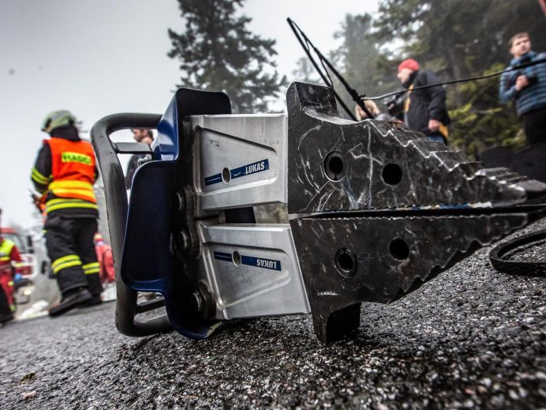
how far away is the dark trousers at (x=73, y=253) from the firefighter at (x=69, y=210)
0.38 m
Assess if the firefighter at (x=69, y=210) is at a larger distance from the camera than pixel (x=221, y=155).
yes
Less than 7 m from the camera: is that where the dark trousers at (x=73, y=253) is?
yes
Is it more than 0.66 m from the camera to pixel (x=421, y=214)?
yes
